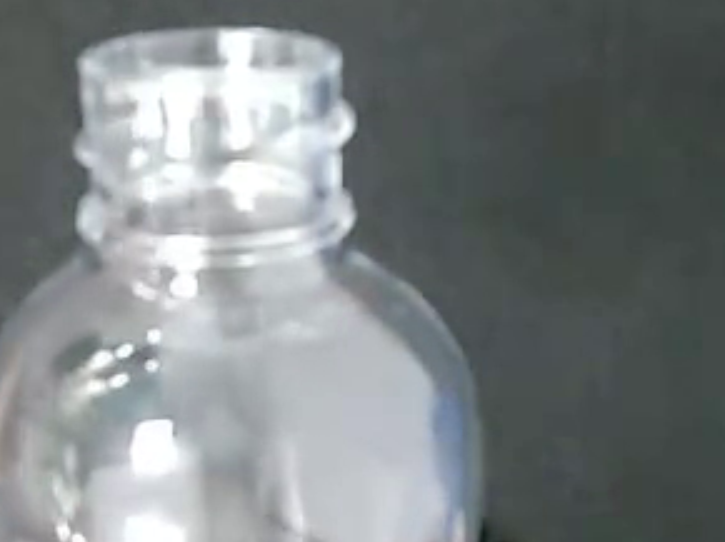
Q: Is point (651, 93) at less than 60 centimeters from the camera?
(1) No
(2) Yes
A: (2)
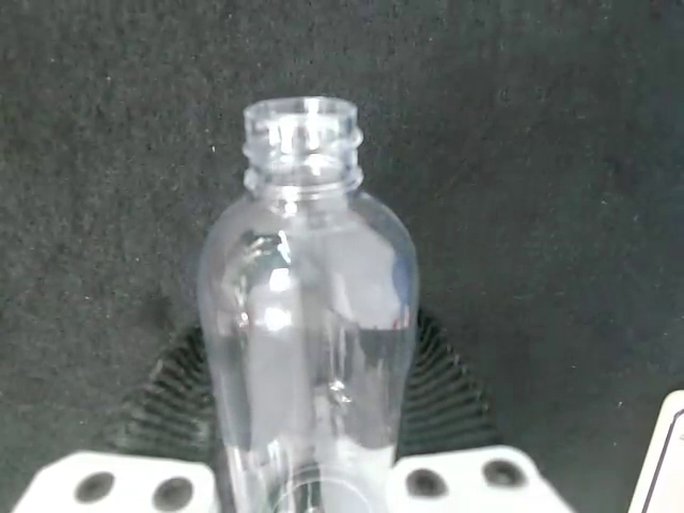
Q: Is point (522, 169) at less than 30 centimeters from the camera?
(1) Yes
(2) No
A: (1)
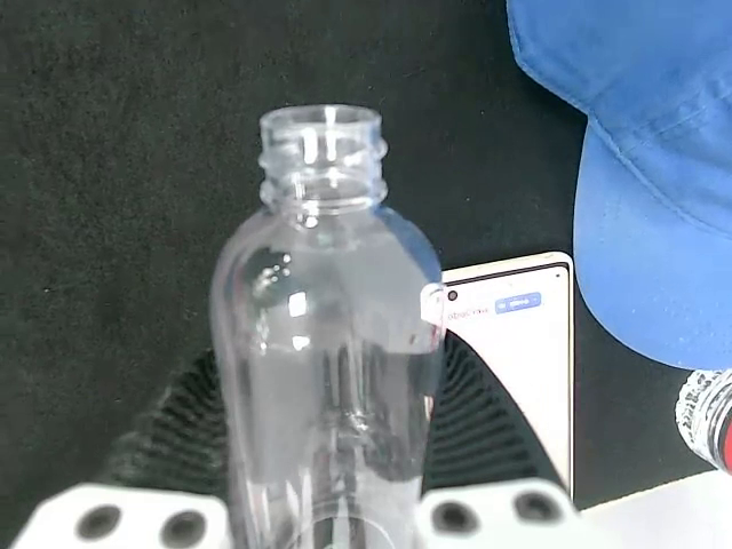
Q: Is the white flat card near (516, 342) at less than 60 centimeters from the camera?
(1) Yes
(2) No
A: (1)
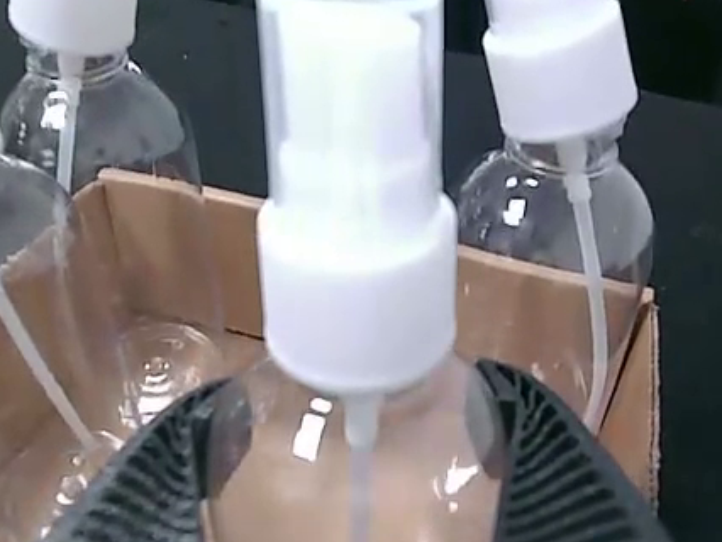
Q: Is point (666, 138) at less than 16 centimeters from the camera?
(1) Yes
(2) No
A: (2)
